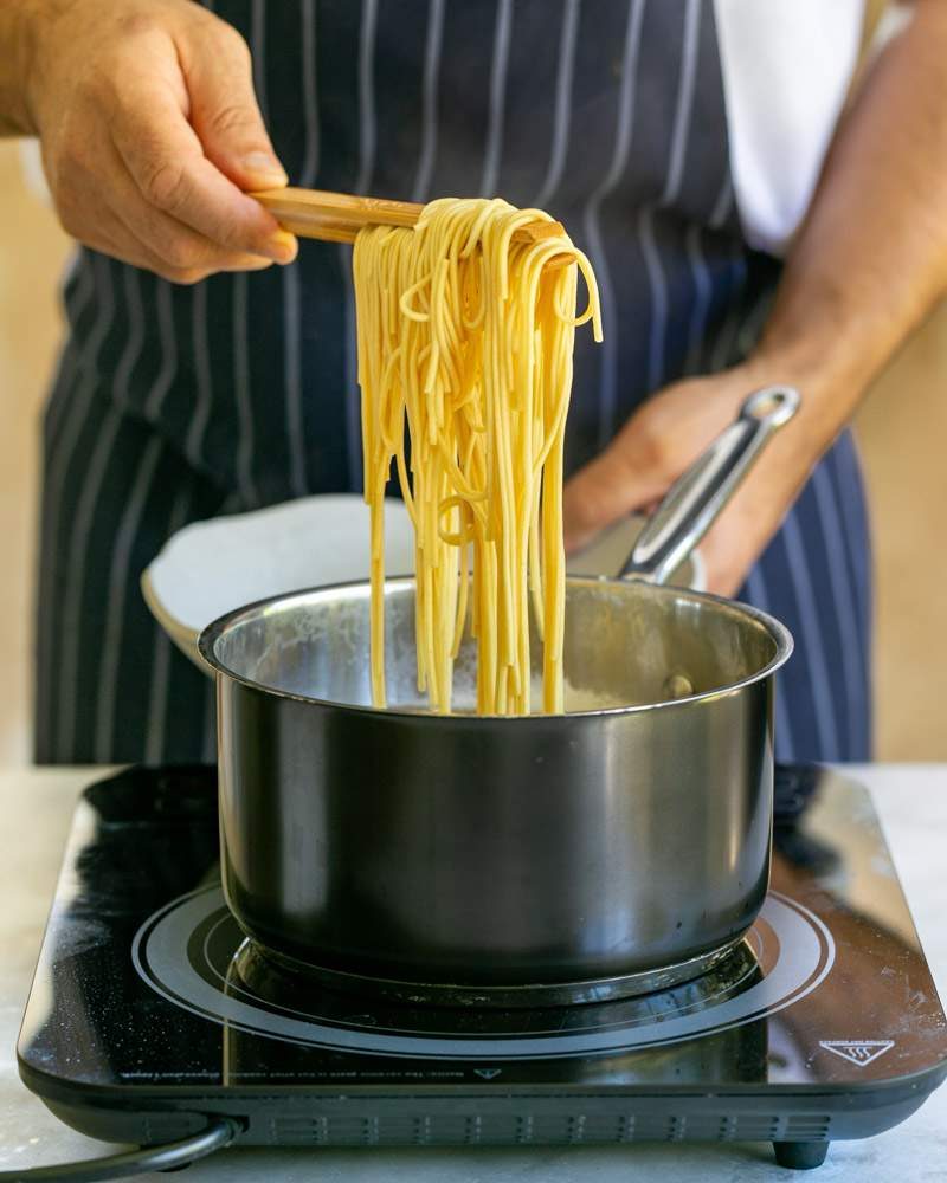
[request] How far away from the viewer does the spot at column 745, row 265 sit? No need to be exact.
[reply] The camera is 126 cm from the spot at column 745, row 265.
[request] how far away is the stainless steel saucepan from the camera in this shot
No need to be exact.
[reply] It's about 76 cm away.
[request] quick q: the white plate under 78 cm from the cam? Reply YES or NO.
[reply] NO
[request] What is the depth value of the spot at column 670, row 444? No need to be exact.
[reply] Maybe 112 cm.
[request] I need to know: is the spot at column 135, row 834 over 50 cm from the camera? Reply YES or NO.
[reply] YES
[request] dist the stainless steel saucepan at column 508, row 794 to the white plate at column 307, row 560? No need to be exact.
[reply] Approximately 38 cm.
[request] What is the depth value of the spot at column 332, row 123? No need to be exact.
[reply] 118 cm.
